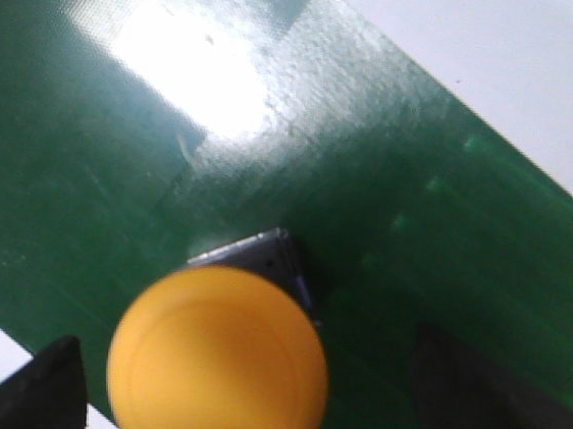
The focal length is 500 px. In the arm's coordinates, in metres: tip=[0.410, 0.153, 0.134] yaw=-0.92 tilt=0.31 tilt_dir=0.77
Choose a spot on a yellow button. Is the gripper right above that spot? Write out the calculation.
Yellow button: at (218, 379)
Where the gripper would land: (256, 370)
Error right in the picture ~ -0.005 m
Error up in the picture ~ 0.010 m
Picture right, in the arm's axes = (cos(yaw), sin(yaw)) = (cos(-0.92), sin(-0.92)) = (0.606, -0.796)
Picture up, in the arm's axes = (-sin(yaw), cos(yaw)) = (0.796, 0.606)
Move = error right * picture right + error up * picture up = -0.005 * (0.606, -0.796) + 0.010 * (0.796, 0.606) = (0.005, 0.010) m
Goal = tip + move = (0.410, 0.153) + (0.005, 0.010) = (0.415, 0.163) m
Distance to move = sqrt(0.005**2 + 0.010**2) = 0.011 m
Lined up (within 0.02 m)? 0.011 < 0.02, so yes
